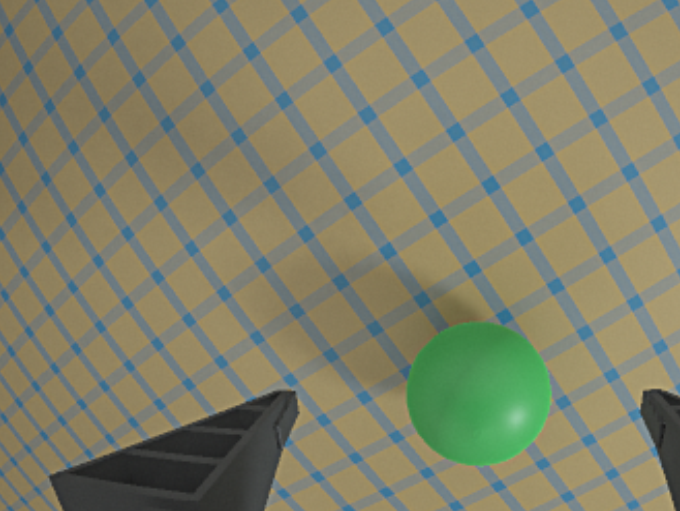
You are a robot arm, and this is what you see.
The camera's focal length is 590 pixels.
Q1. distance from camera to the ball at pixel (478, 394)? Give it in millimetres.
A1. about 147 millimeters

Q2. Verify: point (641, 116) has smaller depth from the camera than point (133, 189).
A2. yes

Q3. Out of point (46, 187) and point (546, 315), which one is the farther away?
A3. point (46, 187)

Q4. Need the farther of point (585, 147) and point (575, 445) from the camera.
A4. point (575, 445)

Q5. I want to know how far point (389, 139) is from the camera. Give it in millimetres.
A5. about 174 millimeters

